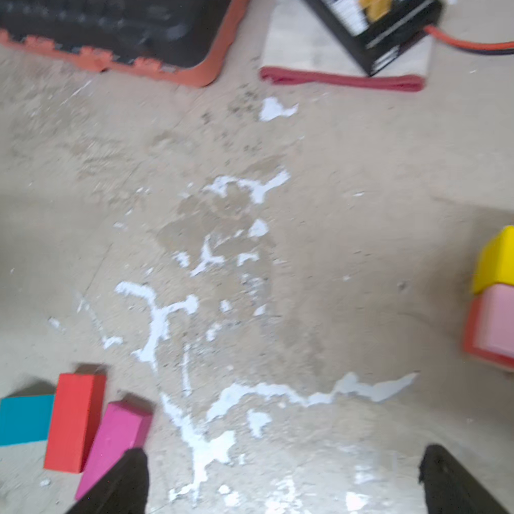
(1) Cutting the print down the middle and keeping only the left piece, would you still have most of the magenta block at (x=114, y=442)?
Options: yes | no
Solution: yes
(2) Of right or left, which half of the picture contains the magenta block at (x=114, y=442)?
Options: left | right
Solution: left
